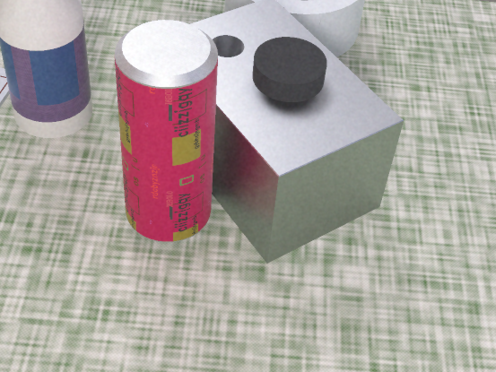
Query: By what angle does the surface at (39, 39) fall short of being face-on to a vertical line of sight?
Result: 90°
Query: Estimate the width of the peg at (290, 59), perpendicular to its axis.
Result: 44 mm
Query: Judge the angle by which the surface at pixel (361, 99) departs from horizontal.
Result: 0°
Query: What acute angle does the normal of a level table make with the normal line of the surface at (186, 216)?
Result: 90°
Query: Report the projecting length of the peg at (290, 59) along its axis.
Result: 14 mm
